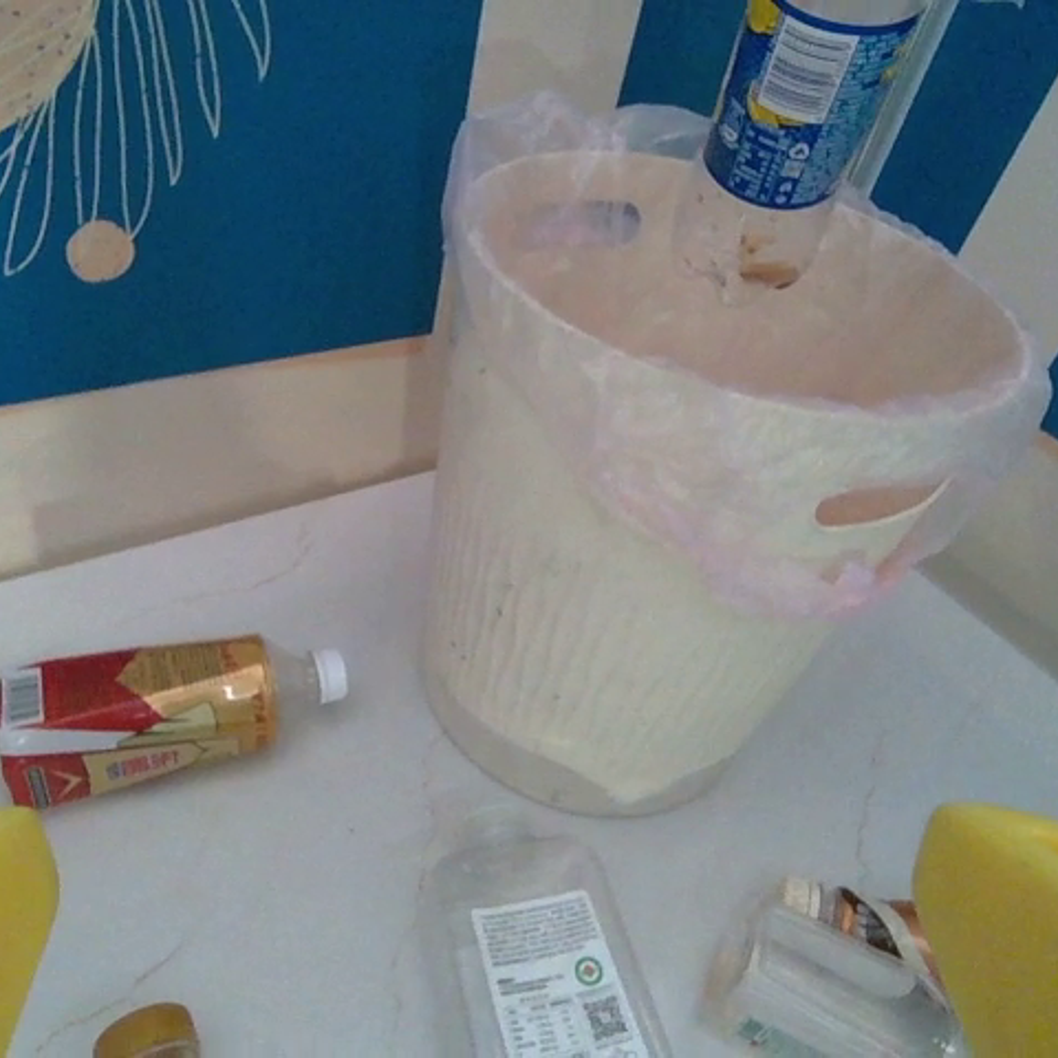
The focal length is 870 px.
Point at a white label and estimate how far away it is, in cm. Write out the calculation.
Location: (549, 970)
Edge pixels: (491, 999), (613, 966)
Size in pixels = √((613 - 491)² + (999 - 966)²) = 126 px
Actual size ≈ 5.8 cm
Distance = focal length · actual size / size in pixels = 870 · 5.8 / 126 = 40.0 cm
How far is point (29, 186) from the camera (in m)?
0.434
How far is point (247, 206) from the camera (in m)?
0.504
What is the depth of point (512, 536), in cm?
39.3
